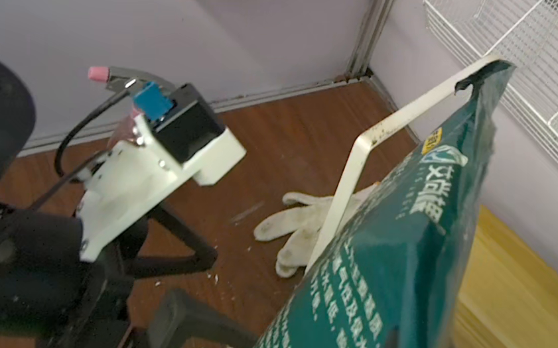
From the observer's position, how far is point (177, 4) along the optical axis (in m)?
0.650

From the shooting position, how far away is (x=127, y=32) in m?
0.655

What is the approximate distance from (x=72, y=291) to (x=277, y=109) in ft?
1.849

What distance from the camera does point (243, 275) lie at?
24.21 inches

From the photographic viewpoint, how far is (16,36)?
60.4 centimetres

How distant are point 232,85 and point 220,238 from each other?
0.899ft

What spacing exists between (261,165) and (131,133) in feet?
1.486

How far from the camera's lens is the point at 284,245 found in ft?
2.088

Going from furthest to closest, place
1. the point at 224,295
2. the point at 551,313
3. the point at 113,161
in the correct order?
the point at 224,295, the point at 551,313, the point at 113,161

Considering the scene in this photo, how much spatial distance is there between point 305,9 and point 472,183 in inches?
27.20

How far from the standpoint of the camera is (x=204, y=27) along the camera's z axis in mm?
694

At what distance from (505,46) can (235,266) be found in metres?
0.485

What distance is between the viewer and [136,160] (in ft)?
0.877

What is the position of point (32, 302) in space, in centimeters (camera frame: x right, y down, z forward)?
(-10.5, 5.1, 25.7)

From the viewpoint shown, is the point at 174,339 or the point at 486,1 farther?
the point at 486,1

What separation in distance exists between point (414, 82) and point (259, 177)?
0.325 meters

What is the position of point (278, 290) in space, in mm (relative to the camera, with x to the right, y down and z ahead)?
(7, 132, 609)

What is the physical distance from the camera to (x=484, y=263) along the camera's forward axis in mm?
424

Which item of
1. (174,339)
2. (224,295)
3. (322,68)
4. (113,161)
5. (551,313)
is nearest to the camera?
(174,339)

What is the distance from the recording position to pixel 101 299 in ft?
0.823

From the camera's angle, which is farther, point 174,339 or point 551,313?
point 551,313

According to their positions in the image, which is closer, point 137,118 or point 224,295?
point 137,118

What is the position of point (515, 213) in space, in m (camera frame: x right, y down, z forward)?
(0.389, 0.066, 0.683)
